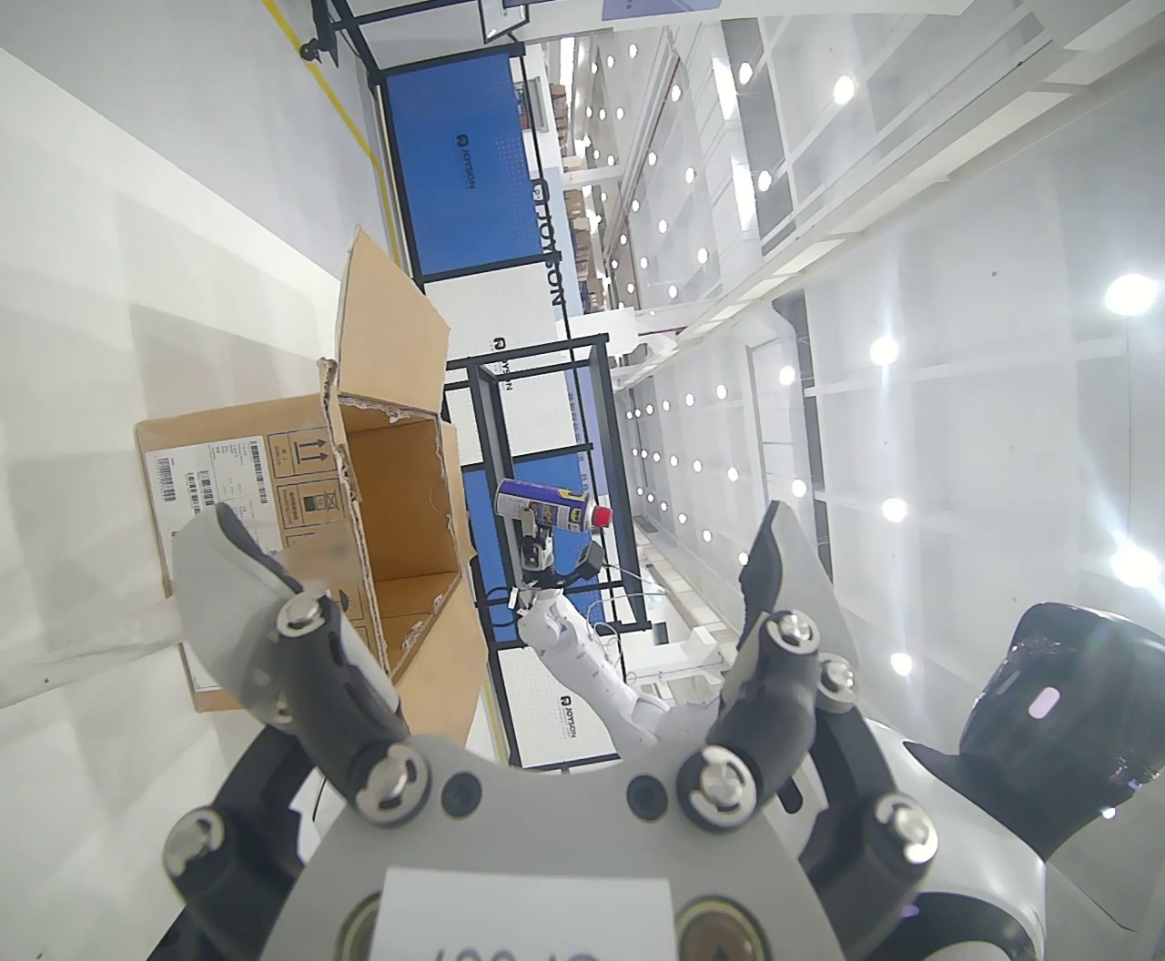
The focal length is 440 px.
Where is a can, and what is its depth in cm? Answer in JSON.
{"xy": [560, 509], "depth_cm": 70.2}
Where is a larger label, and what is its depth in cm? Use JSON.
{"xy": [192, 479], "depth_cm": 31.4}
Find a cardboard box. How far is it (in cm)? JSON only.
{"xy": [346, 479], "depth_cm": 31.3}
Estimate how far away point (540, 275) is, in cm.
309.2
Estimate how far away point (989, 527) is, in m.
3.524
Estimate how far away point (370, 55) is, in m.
2.794
